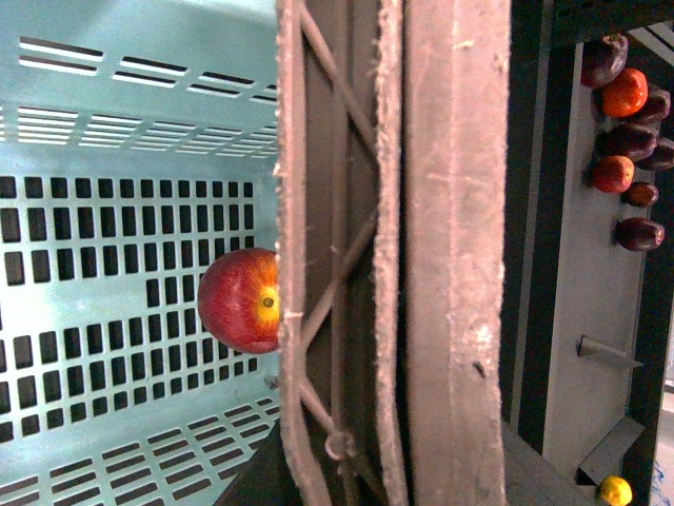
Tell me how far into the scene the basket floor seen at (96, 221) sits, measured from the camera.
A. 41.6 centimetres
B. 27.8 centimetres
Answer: B
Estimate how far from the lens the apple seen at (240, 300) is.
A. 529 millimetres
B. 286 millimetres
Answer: B
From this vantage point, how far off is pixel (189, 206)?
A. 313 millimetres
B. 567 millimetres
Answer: A
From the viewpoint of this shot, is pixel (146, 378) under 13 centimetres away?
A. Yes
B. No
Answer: B
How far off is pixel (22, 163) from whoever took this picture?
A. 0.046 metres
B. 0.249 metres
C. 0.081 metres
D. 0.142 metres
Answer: B
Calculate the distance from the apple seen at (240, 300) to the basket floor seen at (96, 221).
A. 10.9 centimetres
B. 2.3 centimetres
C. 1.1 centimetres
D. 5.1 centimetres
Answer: A
